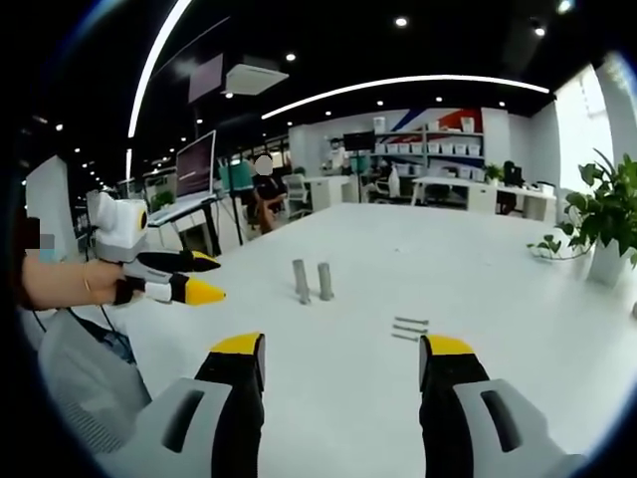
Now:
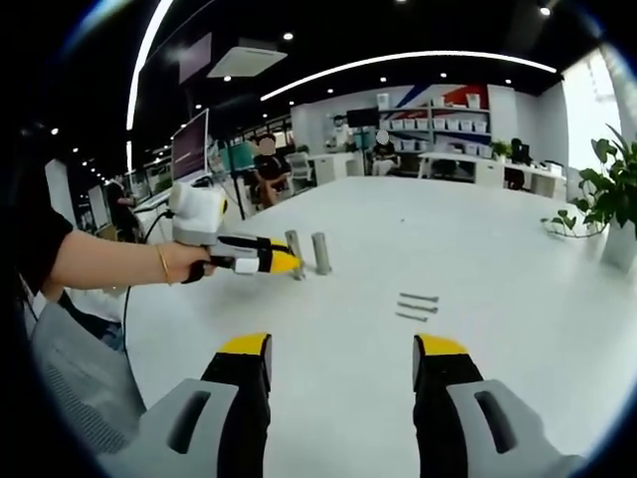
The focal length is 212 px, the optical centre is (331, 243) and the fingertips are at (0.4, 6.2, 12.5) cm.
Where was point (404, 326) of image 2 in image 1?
[399, 346]
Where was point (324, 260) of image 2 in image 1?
[328, 287]
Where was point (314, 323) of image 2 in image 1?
[318, 342]
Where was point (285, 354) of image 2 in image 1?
[286, 372]
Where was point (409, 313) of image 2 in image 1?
[403, 334]
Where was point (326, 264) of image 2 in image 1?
[329, 291]
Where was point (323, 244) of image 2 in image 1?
[328, 273]
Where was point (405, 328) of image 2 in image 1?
[400, 347]
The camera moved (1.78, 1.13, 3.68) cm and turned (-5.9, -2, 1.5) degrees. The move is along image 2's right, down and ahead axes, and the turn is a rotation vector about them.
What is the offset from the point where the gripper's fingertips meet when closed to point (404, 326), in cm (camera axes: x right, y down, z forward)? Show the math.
In image 1: (399, 346)
Lens distortion: too large to triangulate
Depth by eye: about 21.5 cm
Right of the camera: about 8.2 cm
Down from the camera: about 9.3 cm
From the fingertips = (right, down, depth) - fingertips = (8.2, 9.3, 21.5) - (0.4, 6.2, 12.5) = (7.8, 3.1, 9.0) cm
Would the fingertips close on that exact spot? no
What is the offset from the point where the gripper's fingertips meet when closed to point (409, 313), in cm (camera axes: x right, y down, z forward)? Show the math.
In image 1: (403, 334)
Lens distortion: too large to triangulate
Depth by eye: about 23.3 cm
Right of the camera: about 9.4 cm
Down from the camera: about 8.4 cm
From the fingertips = (right, down, depth) - fingertips = (9.4, 8.4, 23.3) - (0.4, 6.2, 12.5) = (9.0, 2.2, 10.8) cm
Would the fingertips close on that exact spot? no
